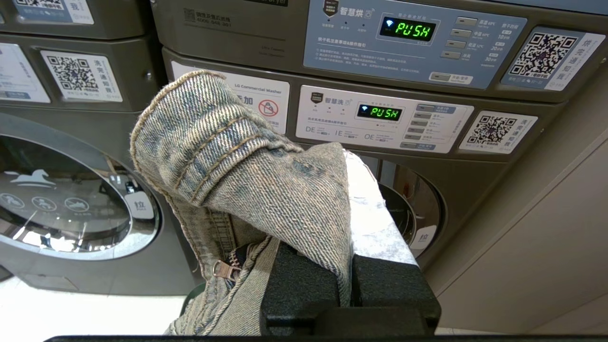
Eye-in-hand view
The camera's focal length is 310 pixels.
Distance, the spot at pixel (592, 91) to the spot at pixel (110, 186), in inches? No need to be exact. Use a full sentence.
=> The spot at pixel (592, 91) and the spot at pixel (110, 186) sit about 39 in from each other.
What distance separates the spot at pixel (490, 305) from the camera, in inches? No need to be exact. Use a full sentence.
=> The z-distance from the camera to the spot at pixel (490, 305) is 41 in.
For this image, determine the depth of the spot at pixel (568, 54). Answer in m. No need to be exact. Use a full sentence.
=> In this image, the depth of the spot at pixel (568, 54) is roughly 0.45 m.
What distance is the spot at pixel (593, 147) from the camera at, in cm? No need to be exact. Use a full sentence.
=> From where the picture was taken, the spot at pixel (593, 147) is about 56 cm away.
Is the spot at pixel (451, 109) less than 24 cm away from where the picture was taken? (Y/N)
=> N.
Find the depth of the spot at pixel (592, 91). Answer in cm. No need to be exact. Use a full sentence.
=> From where the picture was taken, the spot at pixel (592, 91) is about 53 cm away.
